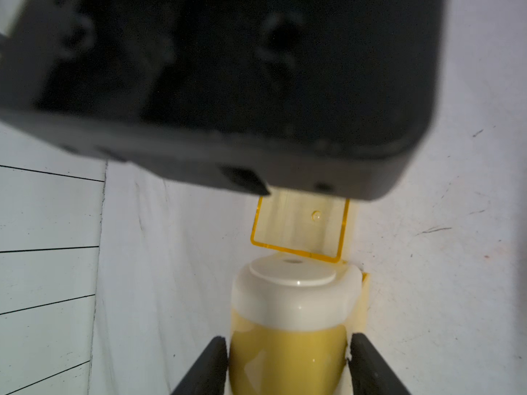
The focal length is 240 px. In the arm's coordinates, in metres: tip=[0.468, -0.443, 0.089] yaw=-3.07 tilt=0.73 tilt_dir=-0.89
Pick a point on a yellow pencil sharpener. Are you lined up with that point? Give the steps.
Yellow pencil sharpener: pixel (288, 364)
Going straight down, the gripper lands at: (274, 343)
Offset right in the picture ≈ 0.014 m
Offset up in the picture ≈ 0.004 m
Picture right, in the arm's axes = (cos(yaw), sin(yaw)) = (cos(-3.07), sin(-3.07)) = (-0.997, -0.072)
Picture up, in the arm's axes = (-sin(yaw), cos(yaw)) = (0.072, -0.997)
Move = offset right · picture right + offset up · picture up = 0.014 · (-0.997, -0.072) + 0.004 · (0.072, -0.997) = (-0.014, -0.005) m
Goal = tip + move = (0.468, -0.443) + (-0.014, -0.005) = (0.454, -0.448) m
Distance to move = √((-0.014)² + (-0.005)²) = 0.015 m
Lined up (within 0.02 m)? 0.015 < 0.02, so yes
